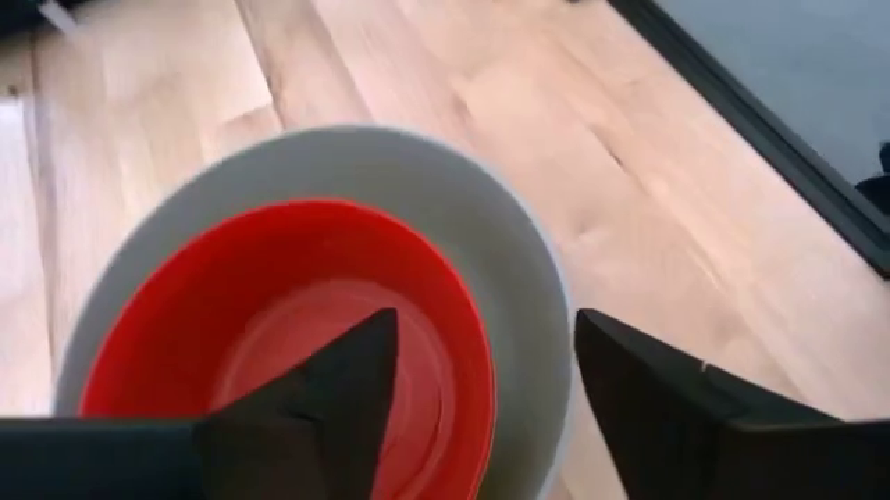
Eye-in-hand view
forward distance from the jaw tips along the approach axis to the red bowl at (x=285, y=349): 4 cm.
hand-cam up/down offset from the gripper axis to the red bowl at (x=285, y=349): Down 3 cm.
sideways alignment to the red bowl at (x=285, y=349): Left 7 cm.
